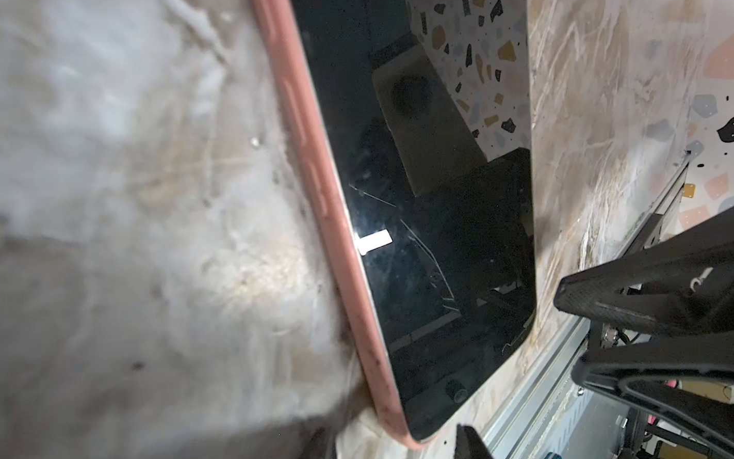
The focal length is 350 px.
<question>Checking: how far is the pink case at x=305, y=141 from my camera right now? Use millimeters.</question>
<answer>72 millimeters.</answer>
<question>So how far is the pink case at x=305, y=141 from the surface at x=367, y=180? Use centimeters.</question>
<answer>1.5 centimeters.</answer>
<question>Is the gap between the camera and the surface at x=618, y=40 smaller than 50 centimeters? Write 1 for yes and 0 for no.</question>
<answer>1</answer>
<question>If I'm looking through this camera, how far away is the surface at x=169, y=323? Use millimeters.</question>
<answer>65 millimeters.</answer>
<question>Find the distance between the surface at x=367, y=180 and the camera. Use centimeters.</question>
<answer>7.6 centimeters.</answer>
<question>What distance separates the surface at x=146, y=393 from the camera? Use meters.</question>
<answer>0.064 meters.</answer>
